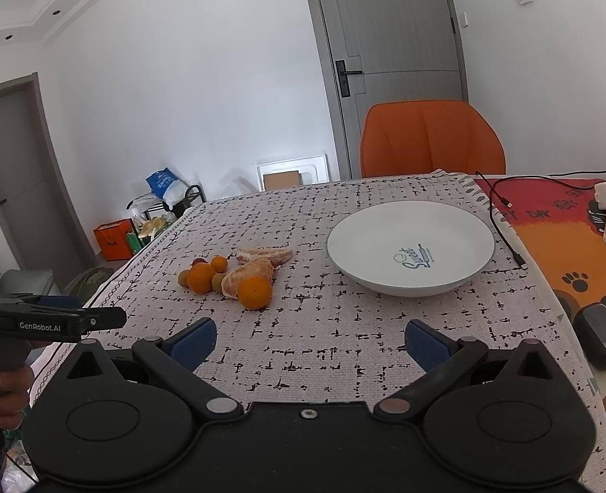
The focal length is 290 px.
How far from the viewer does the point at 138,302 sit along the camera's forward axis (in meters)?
0.377

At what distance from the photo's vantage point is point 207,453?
41 millimetres

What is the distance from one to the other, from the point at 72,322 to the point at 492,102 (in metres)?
1.698

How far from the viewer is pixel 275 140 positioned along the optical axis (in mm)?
1812

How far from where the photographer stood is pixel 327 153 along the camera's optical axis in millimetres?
1803

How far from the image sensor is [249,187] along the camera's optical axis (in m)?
1.995

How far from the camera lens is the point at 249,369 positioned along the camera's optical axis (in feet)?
0.826

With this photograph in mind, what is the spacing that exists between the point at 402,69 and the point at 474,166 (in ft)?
3.431

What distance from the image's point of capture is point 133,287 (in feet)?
1.399

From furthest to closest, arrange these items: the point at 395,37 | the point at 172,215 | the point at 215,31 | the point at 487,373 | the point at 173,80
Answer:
the point at 172,215 → the point at 173,80 → the point at 215,31 → the point at 395,37 → the point at 487,373

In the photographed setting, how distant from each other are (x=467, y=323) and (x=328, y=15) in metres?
1.803

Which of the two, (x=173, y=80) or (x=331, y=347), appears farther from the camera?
(x=173, y=80)

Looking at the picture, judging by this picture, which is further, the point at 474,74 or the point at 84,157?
the point at 84,157

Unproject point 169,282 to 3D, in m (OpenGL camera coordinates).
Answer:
(-0.204, -0.054, -0.414)

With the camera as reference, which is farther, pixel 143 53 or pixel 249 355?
pixel 143 53

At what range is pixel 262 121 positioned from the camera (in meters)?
1.762

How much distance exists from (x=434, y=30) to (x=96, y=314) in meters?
1.966

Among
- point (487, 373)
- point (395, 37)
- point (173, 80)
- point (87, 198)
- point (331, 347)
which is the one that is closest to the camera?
point (487, 373)

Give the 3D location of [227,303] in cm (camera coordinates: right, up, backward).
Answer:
(-9.3, -6.9, -34.8)

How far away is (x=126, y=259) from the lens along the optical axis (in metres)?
2.294

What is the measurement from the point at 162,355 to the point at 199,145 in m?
2.081

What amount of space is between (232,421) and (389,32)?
1896mm

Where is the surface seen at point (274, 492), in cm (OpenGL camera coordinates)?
(-0.5, -3.8, -3.4)
